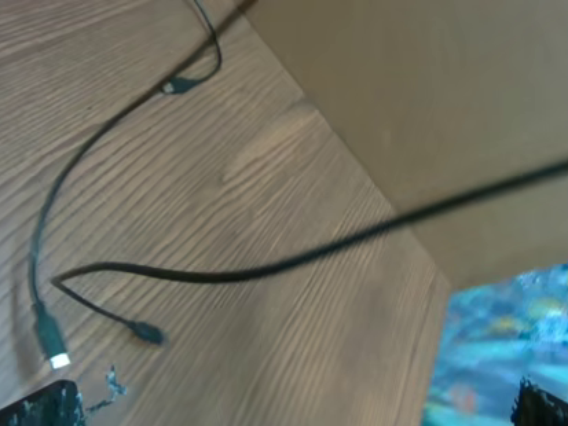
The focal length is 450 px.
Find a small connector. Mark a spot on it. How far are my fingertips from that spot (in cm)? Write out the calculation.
Where the fingertips would meet: at (299, 405), depth ≈ 9.5 cm
Small connector: at (47, 329), depth ≈ 34.3 cm
Forward = object depth − fingertip depth = 34.3 − 9.5 = 24.8 cm
Right of the fingertips ≈ -19.7 cm
Down from the fingertips ≈ 2.9 cm
Distance = √(forward² + right² + down²) = √(24.8² + (-19.7)² + 2.9²) = 31.8 cm
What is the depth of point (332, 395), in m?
0.523
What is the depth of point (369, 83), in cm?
64.7
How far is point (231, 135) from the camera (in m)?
0.552
